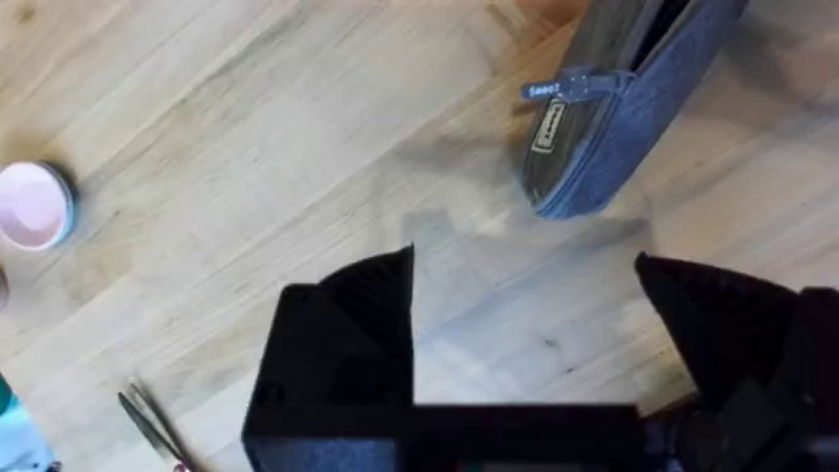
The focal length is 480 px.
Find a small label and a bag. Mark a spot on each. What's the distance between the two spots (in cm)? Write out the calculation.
Small label: pixel (546, 135), depth ≈ 32.4 cm
Bag: pixel (648, 41), depth ≈ 26.2 cm
Difference in the image plane ≈ 5.5 cm
Depth difference = 32.4 − 26.2 = 6.2 cm
Distance = √(difference in the image plane² + depth difference²) = √(5.5² + 6.2²) = 8.3 cm
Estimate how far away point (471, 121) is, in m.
0.37
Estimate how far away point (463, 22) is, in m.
0.36
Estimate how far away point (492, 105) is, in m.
0.37
